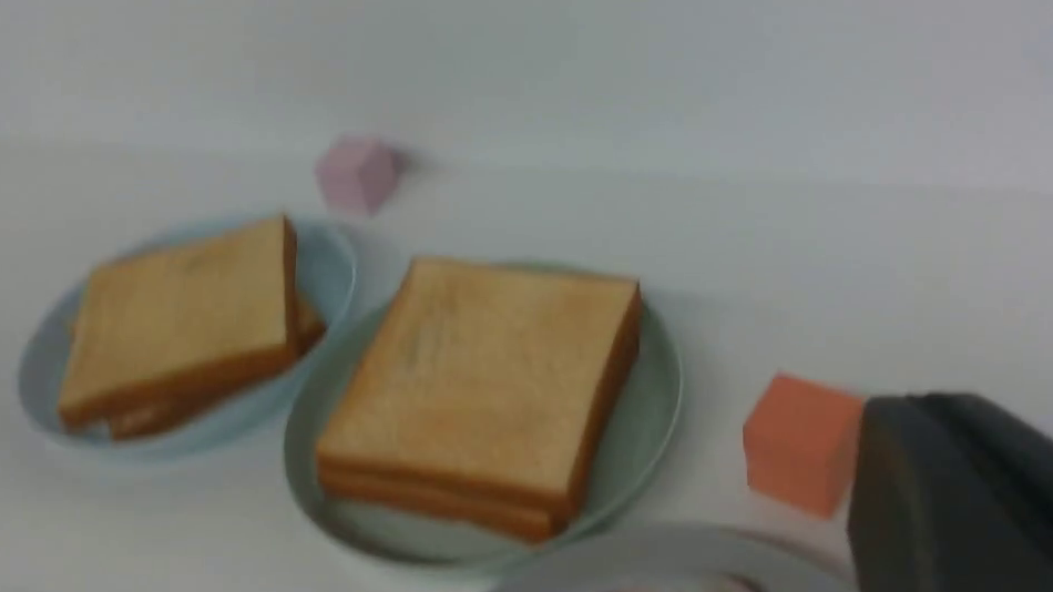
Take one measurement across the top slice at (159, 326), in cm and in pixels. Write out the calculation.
Real size ~ 11.8 cm
Edges: (72, 350), (293, 291)
Apparent size = sqrt((293 - 72)**2 + (350 - 291)**2) = 229 px
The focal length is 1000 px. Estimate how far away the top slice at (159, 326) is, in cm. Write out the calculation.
Depth = focal length * real size / apparent size = 1000 * 11.8 / 229 = 51.5 cm
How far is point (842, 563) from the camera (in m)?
0.381
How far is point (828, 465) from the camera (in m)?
0.381
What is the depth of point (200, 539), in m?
0.456
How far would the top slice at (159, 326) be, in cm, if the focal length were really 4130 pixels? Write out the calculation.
Depth = focal length * real size / apparent size = 4130 * 11.8 / 229 = 212.8 cm
